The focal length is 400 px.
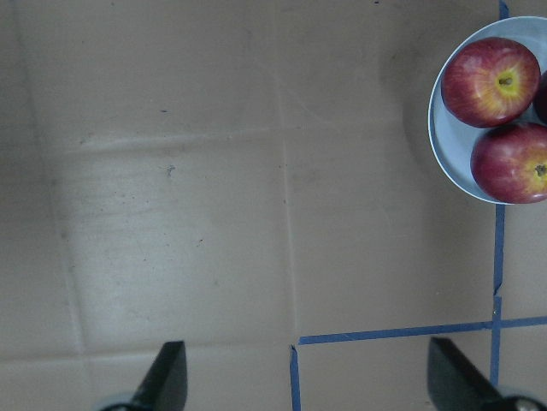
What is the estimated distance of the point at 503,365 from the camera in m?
0.466

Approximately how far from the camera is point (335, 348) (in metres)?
0.459

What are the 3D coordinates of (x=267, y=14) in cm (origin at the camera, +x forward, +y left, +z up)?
(39.0, 0.7, 18.9)

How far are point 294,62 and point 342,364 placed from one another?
34.0cm

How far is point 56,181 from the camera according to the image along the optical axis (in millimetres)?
418

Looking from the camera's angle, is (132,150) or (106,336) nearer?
(132,150)

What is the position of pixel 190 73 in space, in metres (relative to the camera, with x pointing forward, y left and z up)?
(0.400, 0.085, 0.135)

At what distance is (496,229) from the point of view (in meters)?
0.435

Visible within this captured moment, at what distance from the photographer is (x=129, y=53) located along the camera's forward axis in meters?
0.396

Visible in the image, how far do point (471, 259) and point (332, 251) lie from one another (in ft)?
0.512

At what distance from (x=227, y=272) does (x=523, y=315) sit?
34.2 centimetres

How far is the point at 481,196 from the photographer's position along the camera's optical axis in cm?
40.3

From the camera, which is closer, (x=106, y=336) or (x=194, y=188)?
(x=194, y=188)

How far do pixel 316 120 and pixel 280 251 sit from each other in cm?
14.5

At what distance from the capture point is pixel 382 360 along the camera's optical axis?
463 mm

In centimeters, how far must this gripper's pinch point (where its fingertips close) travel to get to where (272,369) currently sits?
33.0

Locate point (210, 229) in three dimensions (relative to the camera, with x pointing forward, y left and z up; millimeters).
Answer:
(430, 69, -25)

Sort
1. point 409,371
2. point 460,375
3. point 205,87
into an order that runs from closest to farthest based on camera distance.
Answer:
point 460,375 < point 205,87 < point 409,371

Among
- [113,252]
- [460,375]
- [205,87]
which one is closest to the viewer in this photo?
[460,375]

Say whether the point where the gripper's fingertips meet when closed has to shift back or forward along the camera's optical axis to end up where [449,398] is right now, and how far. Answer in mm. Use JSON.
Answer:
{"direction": "back", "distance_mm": 34}

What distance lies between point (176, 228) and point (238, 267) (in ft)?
0.264

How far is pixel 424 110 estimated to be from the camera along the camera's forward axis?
0.409 meters

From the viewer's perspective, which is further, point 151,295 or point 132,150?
point 151,295

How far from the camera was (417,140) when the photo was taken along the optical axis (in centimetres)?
41.5

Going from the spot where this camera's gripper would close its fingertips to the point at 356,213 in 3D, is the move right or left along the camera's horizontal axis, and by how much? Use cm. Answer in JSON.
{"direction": "right", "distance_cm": 7.7}

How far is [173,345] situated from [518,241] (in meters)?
0.425

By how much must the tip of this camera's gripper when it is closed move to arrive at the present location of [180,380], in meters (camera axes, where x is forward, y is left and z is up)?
(-0.021, 0.045, -0.003)
